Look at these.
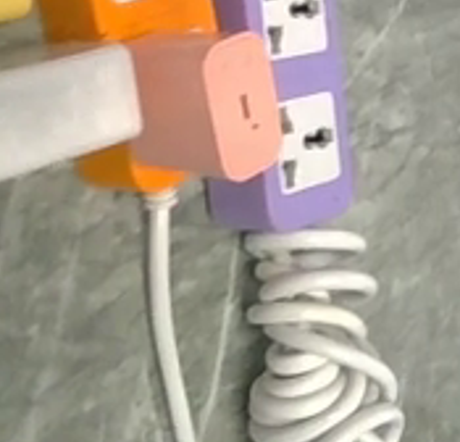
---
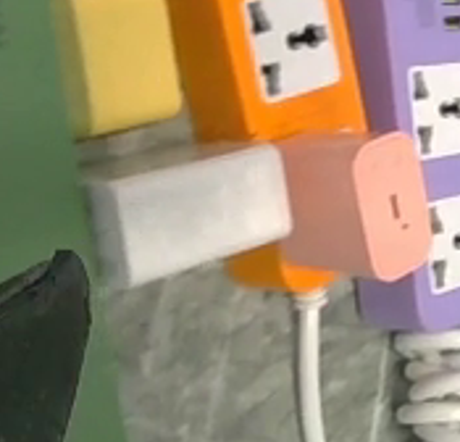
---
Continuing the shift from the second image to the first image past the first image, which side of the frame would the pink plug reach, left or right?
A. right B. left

B

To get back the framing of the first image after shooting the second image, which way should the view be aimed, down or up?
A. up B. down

B

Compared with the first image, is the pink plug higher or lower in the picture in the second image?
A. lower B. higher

A

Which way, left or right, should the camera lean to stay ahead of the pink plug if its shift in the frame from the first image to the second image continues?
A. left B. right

B

